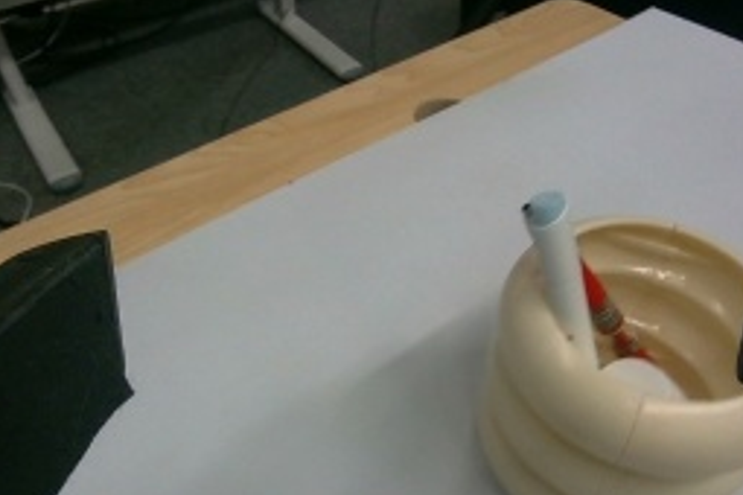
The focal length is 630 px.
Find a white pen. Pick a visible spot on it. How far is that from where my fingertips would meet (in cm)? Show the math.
Where the fingertips would meet: pixel (427, 270), depth ≈ 11.2 cm
White pen: pixel (549, 225), depth ≈ 19.5 cm
Ahead = object depth - fingertip depth = 19.5 - 11.2 = 8.3 cm
Right of the fingertips ≈ 4.5 cm
Down from the fingertips ≈ -0.9 cm
Distance = √(ahead² + right² + down²) = √(8.3² + 4.5² + (-0.9)²) = 9.5 cm
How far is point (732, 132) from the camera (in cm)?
44.8
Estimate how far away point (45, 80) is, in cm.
167.9
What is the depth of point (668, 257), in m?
0.251
